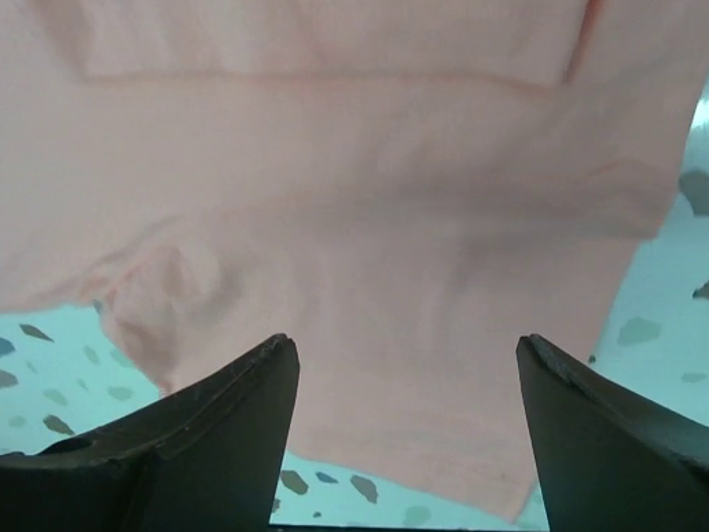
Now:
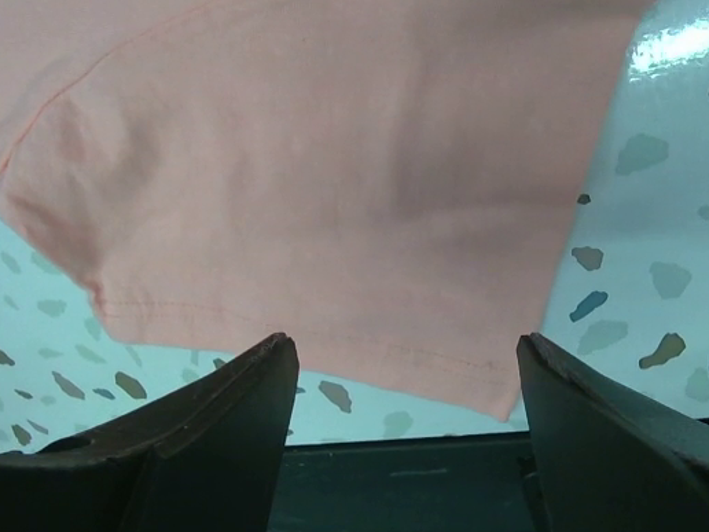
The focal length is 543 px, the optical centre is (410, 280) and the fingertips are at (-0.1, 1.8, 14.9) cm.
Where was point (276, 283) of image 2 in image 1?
[325, 397]
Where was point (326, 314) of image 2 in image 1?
[365, 424]
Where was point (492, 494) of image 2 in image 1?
out of view
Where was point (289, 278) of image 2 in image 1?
[337, 394]
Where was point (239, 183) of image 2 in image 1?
[307, 320]
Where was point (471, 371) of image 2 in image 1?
[487, 480]
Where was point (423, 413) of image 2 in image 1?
[441, 509]
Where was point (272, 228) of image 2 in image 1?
[329, 356]
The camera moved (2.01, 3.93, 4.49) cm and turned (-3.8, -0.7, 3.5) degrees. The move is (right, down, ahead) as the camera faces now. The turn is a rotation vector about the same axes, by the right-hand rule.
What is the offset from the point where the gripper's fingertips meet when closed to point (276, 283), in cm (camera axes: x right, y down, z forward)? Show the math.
Same point in image 1: (325, 397)
Lens distortion: small
With the camera's turn undone = (325, 397) rotated by (3.8, 0.7, -3.5) degrees = (339, 364)
Disparity in y = 364 - 283 = 81 px
Pixels from centre = 364 - 280 = 84 px
Depth = (focal length * move down - pixels from centre * move ahead) / disparity = (543 * 3.93 - 84 * 4.49) / 81 = (2133.99 - 377.16) / 81 = 1756.83 / 81 = 21.7 cm
Right of the camera = (x - centre x) * depth / focal length = (276 - 410) * 21.7 / 543 = -5.4 cm
Down from the camera = (y - centre y) * depth / focal length = (283 - 280) * 21.7 / 543 = 0.1 cm
Offset = (right, down, depth) - fingertips = (-5.4, 0.1, 21.7) - (-0.1, 1.8, 14.9) = (-5.3, -1.7, 6.8) cm
Between the fingers? no
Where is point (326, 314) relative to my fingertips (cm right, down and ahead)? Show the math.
Same point in image 1: (365, 424)
Lens distortion: small
With the camera's turn undone = (365, 424) rotated by (3.8, 0.7, -3.5) degrees = (380, 388)
Disparity in y = 388 - 314 = 74 px
Pixels from centre = 388 - 280 = 108 px
Depth = (focal length * move down - pixels from centre * move ahead) / disparity = (543 * 3.93 - 108 * 4.49) / 74 = (2133.99 - 484.92) / 74 = 1649.07 / 74 = 22.3 cm
Right of the camera = (x - centre x) * depth / focal length = (326 - 410) * 22.3 / 543 = -3.4 cm
Down from the camera = (y - centre y) * depth / focal length = (314 - 280) * 22.3 / 543 = 1.4 cm
Offset = (right, down, depth) - fingertips = (-3.4, 1.4, 22.3) - (-0.1, 1.8, 14.9) = (-3.3, -0.4, 7.4) cm
Between the fingers? no
